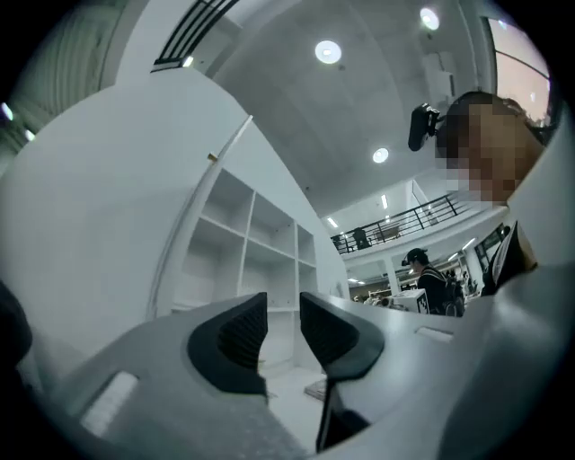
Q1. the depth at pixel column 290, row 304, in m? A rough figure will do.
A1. Estimated at 0.77 meters.

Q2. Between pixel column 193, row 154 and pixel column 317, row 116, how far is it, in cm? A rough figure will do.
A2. roughly 426 centimeters

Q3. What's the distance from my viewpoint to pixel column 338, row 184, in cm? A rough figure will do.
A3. 536 centimeters from the camera.

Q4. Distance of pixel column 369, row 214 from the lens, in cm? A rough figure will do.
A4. Close to 577 centimeters.

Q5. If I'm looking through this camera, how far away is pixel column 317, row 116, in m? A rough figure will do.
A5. I'd estimate 3.40 meters.

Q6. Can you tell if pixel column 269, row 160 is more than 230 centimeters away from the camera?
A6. No.

